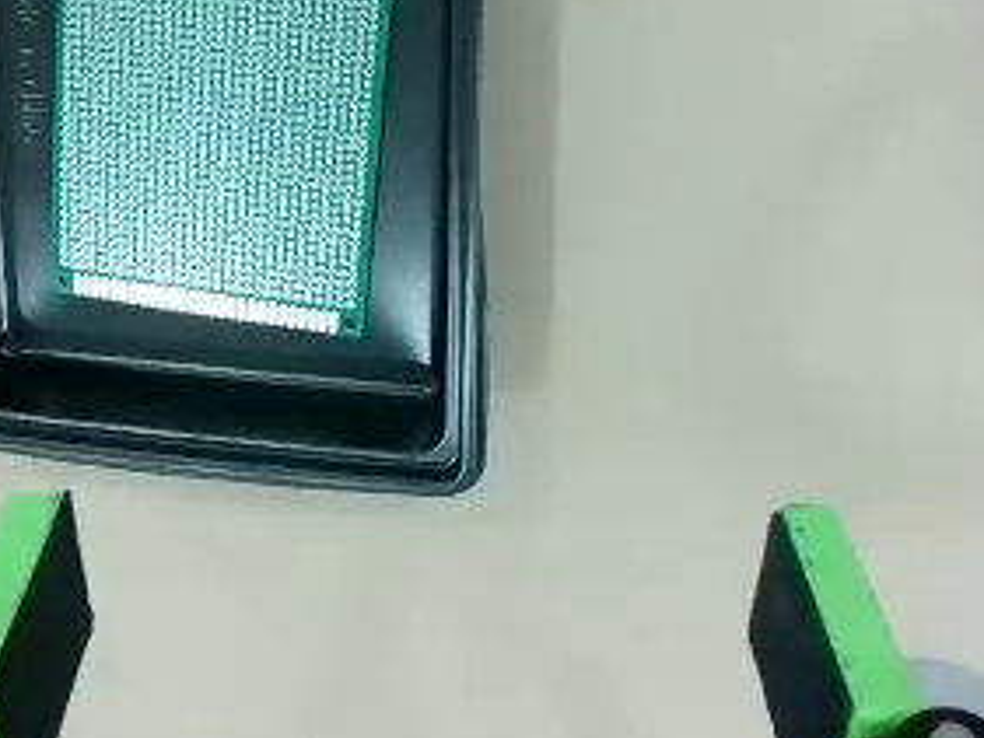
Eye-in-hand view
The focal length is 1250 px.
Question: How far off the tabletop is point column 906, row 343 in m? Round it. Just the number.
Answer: 0.00

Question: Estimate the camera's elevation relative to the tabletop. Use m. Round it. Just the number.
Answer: 0.27

